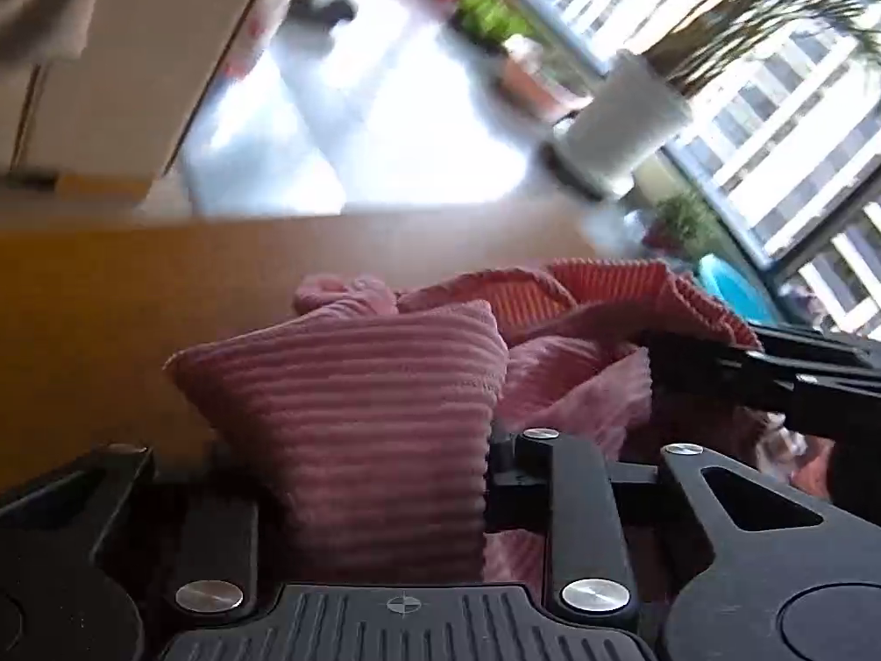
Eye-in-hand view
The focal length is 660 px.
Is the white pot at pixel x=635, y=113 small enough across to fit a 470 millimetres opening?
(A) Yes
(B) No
A
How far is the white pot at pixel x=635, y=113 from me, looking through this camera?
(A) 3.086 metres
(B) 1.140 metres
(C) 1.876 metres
C
